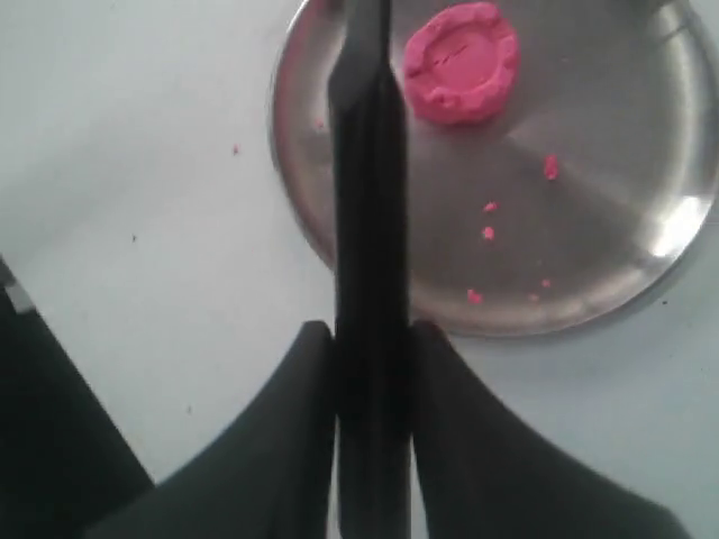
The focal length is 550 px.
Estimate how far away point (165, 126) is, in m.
0.354
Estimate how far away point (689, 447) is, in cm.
30.0
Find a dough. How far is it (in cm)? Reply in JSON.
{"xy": [461, 62], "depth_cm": 31.8}
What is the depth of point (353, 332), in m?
0.113
